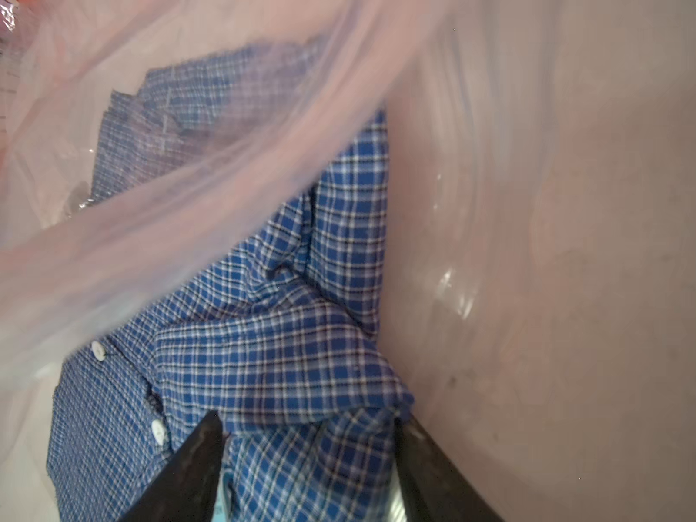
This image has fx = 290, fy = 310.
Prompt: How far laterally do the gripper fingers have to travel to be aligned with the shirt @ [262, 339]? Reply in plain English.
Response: Around 1.9 centimeters left.

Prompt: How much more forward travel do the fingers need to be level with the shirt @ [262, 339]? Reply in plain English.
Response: Still 2.5 centimeters.

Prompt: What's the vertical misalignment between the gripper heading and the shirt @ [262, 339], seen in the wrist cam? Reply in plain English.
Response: Just 1.2 centimeters up.

